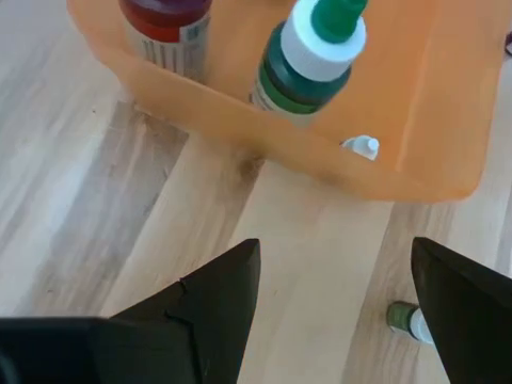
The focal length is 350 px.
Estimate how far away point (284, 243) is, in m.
0.199
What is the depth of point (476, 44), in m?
0.210
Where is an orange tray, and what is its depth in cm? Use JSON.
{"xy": [415, 100], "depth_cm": 24.6}
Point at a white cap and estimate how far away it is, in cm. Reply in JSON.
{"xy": [320, 59], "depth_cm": 11.5}
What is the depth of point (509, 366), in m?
0.062
